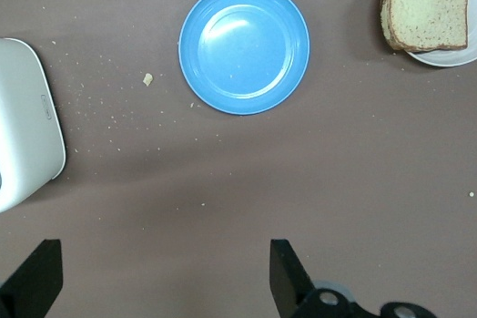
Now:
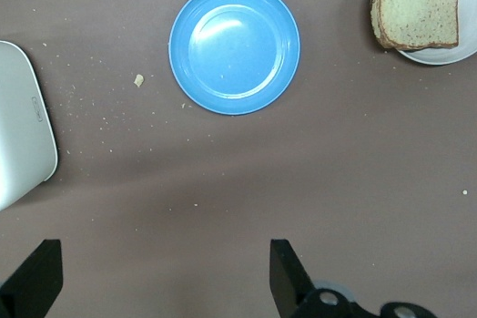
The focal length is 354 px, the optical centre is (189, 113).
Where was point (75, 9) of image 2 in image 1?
[84, 7]
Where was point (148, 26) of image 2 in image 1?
[158, 25]
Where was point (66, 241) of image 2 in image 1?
[72, 240]
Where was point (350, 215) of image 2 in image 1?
[357, 216]
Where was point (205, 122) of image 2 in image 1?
[213, 122]
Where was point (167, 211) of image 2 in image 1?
[174, 211]
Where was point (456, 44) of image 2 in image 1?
[465, 46]
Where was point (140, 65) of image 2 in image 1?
[149, 64]
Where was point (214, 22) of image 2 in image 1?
[224, 22]
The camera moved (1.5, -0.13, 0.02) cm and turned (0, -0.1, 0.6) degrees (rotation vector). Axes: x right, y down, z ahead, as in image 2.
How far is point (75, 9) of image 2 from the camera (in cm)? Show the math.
Match in image 1: (84, 7)
Lens distortion: small
Without the rotation = (84, 7) rotated by (0, 0.1, -0.6) degrees = (84, 8)
Parallax in x = 84 − 75 = 9 px, too small to triangulate
Estimated depth ≈ 54.5 cm
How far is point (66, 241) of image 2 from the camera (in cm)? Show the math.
Match in image 1: (72, 240)
Lens distortion: small
Without the rotation = (72, 240) rotated by (0, 0.1, -0.6) degrees = (74, 241)
Parallax in x = 74 − 66 = 8 px, too small to triangulate
Estimated depth ≈ 59.7 cm
